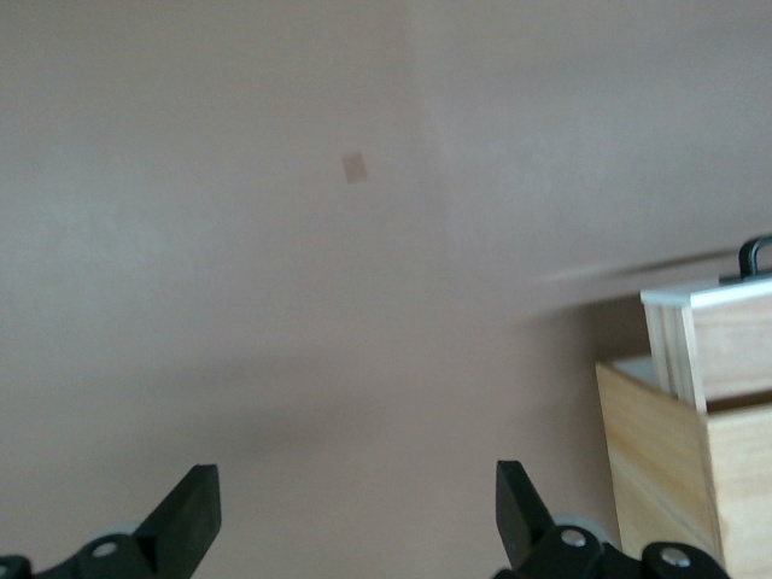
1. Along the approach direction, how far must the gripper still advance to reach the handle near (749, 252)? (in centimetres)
24.3cm
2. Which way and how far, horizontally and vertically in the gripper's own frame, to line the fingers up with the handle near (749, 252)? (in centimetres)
32.0cm right; 7.7cm up
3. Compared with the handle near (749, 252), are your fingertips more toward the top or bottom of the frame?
bottom
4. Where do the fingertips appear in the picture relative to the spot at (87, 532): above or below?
above
